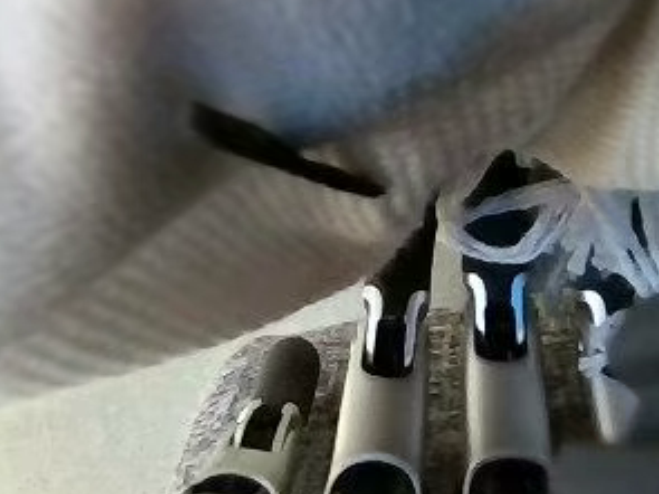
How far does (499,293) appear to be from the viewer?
12.0cm

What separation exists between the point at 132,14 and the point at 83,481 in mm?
569

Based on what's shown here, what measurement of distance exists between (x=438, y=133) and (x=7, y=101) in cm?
4.6

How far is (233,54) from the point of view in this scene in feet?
0.242

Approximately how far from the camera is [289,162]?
0.082 m

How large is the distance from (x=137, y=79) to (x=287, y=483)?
0.069 meters

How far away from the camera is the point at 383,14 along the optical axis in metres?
0.071

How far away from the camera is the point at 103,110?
2.89 inches

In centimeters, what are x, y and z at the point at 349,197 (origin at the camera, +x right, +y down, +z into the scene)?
(0.3, -0.6, 8.5)

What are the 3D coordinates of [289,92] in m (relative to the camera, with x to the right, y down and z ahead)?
(-0.004, -0.017, 0.077)

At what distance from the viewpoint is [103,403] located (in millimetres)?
533

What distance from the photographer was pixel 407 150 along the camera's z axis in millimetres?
83

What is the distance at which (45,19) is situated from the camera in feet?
0.230

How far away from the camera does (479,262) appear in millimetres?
119

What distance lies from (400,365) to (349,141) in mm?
54

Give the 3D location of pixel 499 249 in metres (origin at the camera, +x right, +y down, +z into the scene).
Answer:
(0.030, 0.000, 0.117)
